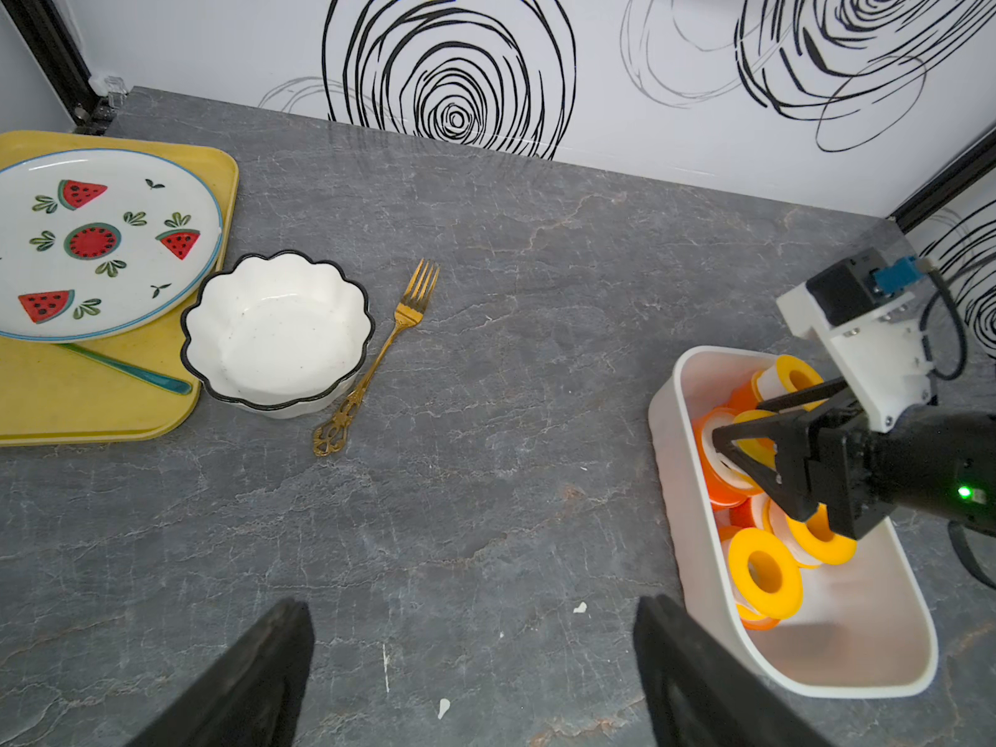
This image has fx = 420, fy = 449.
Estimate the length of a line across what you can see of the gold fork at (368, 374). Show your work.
Actual size ≈ 22.1 cm
Edges: (318, 455), (438, 263)
Apparent size = √((438 − 318)² + (455 − 263)²) = 226 px
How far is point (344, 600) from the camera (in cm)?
29.0
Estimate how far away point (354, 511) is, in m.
0.318
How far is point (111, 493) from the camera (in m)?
0.294
